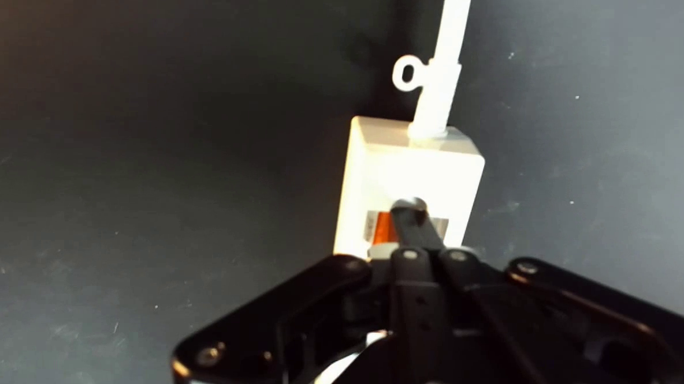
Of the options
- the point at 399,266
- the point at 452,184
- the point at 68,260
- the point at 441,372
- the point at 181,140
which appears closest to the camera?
the point at 441,372

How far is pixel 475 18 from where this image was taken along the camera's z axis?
0.571 feet

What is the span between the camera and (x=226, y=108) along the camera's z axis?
188 millimetres

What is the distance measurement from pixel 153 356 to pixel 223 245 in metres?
0.09

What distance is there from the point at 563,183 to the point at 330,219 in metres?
0.12

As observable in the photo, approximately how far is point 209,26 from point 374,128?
80mm

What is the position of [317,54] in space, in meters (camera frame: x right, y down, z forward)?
(-0.010, -0.058, 0.178)

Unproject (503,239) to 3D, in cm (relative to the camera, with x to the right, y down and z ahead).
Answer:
(8.4, 2.5, 22.1)

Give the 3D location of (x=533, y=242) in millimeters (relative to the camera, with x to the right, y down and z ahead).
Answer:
(100, 26, 223)

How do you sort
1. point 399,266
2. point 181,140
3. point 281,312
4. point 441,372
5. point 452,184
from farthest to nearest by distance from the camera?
1. point 181,140
2. point 452,184
3. point 399,266
4. point 281,312
5. point 441,372

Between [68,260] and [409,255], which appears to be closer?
[409,255]

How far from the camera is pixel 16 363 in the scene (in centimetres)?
25.2

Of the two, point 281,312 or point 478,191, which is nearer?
point 281,312

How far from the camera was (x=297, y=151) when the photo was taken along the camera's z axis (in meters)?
0.20

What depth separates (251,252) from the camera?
0.727ft

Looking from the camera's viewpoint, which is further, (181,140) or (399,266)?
(181,140)

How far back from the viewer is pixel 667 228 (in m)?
0.22

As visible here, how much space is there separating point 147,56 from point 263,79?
0.161 feet

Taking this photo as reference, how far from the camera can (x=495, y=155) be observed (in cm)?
20.1

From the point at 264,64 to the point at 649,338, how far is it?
0.16 m

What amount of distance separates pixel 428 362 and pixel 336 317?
0.165 ft

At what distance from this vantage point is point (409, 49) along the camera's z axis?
17.9 centimetres

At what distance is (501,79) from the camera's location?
18.5 cm
